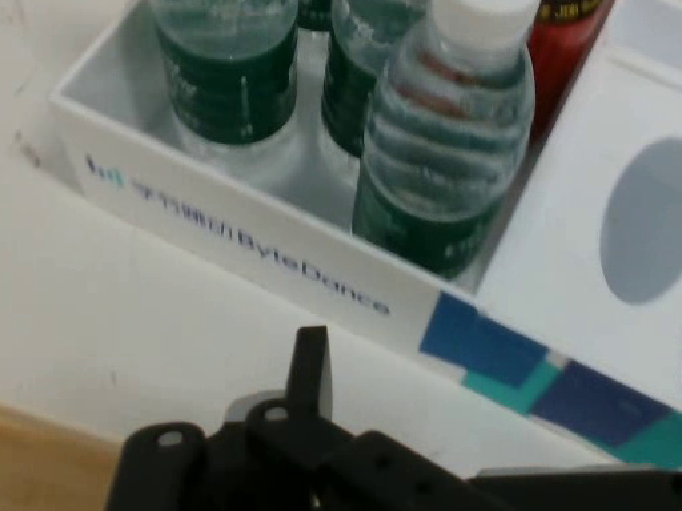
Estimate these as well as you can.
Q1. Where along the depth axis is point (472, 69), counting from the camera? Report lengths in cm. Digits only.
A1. 26.0

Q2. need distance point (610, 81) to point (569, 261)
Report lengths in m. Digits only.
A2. 0.096

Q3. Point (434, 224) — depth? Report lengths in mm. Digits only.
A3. 311

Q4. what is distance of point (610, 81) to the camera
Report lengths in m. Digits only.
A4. 0.362

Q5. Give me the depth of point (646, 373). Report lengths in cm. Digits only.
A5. 30.3

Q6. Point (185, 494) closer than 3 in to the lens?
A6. no

